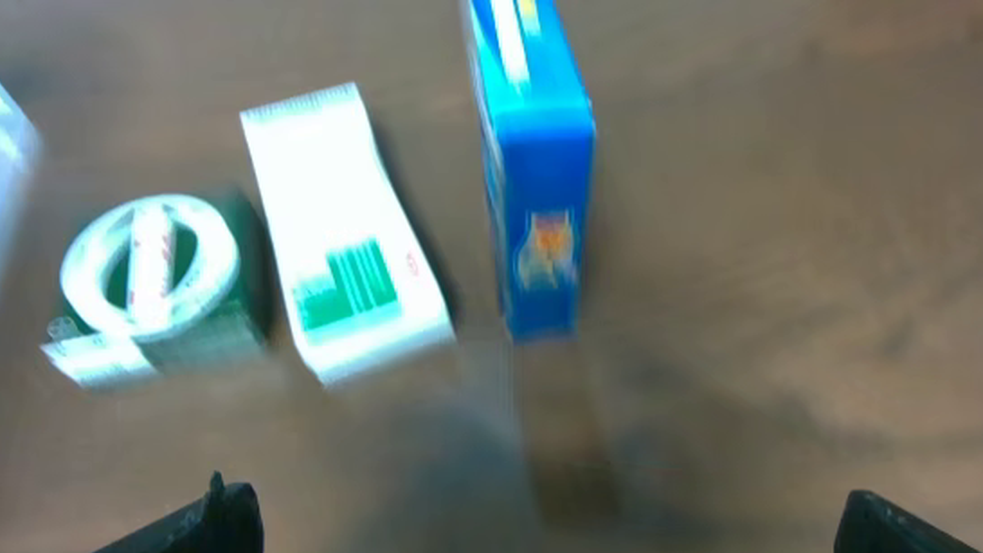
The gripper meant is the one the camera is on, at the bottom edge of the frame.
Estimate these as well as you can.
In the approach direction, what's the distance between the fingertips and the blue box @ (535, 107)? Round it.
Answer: About 3 in, forward only.
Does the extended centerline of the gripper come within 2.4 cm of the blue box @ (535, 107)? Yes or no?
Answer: no
